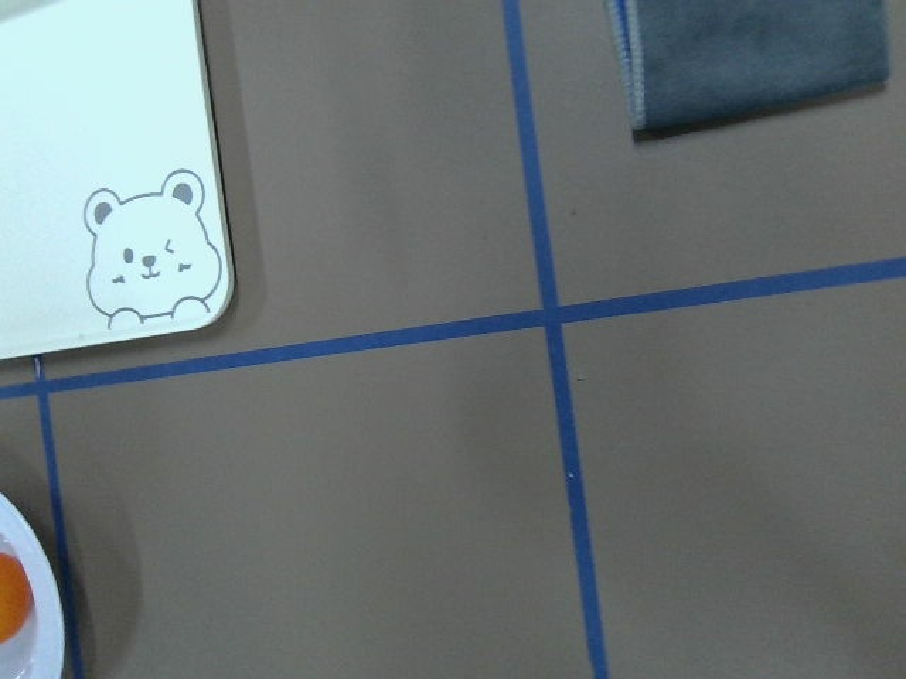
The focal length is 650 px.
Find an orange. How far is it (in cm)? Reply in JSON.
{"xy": [14, 580], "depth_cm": 47.9}
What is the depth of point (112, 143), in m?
0.471
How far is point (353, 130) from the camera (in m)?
0.416
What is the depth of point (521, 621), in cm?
39.4
